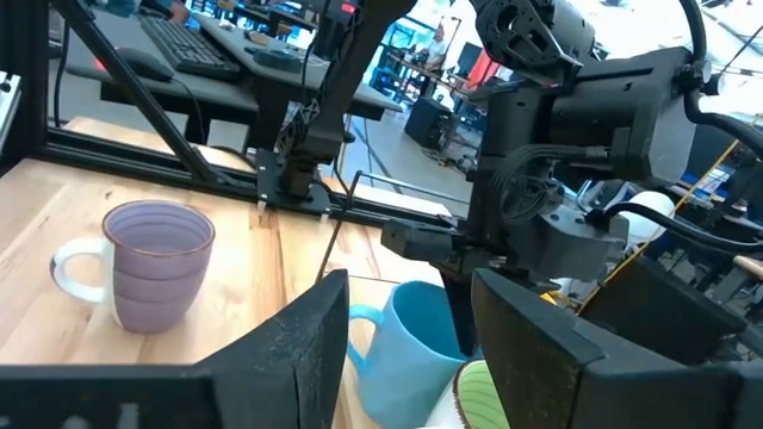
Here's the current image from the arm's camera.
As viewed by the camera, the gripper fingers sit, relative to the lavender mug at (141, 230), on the right.
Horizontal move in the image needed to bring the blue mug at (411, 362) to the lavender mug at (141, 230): left.
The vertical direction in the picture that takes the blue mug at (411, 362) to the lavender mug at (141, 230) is up.
